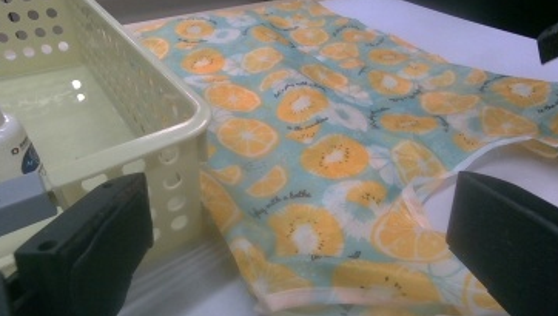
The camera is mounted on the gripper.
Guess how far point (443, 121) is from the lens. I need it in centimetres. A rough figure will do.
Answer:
About 29 centimetres.
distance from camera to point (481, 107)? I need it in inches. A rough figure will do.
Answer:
About 12 inches.
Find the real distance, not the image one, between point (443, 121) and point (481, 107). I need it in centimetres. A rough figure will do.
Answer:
About 5 centimetres.
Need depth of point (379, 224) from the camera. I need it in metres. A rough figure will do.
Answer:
About 0.20 metres.
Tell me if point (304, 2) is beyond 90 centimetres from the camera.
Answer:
No.
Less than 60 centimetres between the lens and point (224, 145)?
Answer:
Yes.
